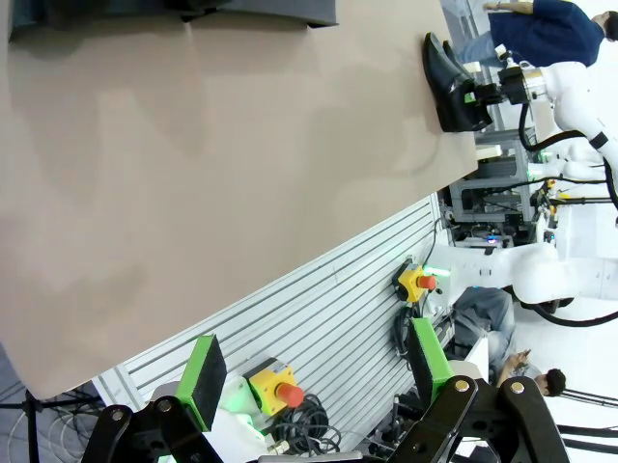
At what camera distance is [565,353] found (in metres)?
2.476

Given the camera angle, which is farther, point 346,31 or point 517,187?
point 517,187

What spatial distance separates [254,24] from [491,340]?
259.4cm

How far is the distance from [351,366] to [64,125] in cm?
77.9

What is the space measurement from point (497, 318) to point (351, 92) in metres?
2.605

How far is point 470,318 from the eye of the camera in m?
2.645

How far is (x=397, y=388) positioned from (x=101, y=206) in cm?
93.8

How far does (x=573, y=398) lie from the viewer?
2.215 m

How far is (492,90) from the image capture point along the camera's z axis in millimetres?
724

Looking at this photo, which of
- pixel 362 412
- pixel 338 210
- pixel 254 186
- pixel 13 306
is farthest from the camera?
pixel 362 412

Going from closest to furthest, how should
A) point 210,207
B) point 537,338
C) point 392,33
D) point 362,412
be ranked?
point 210,207
point 392,33
point 362,412
point 537,338

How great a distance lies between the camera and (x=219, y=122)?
417mm

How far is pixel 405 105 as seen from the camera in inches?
28.12

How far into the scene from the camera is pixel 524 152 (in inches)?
80.22

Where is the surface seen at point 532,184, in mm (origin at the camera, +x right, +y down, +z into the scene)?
(1672, -392, 2272)

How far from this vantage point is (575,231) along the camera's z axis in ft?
7.927

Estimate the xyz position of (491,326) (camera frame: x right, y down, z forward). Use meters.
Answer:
(1.469, 0.730, 2.535)

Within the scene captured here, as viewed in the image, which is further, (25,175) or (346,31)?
(346,31)

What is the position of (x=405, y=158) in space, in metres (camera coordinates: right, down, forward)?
(0.198, -0.164, 0.712)

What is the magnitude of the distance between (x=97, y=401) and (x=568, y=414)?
3376mm

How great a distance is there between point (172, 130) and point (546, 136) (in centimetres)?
272.8

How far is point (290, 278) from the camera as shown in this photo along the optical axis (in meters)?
0.691

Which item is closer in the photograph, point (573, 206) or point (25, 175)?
point (25, 175)
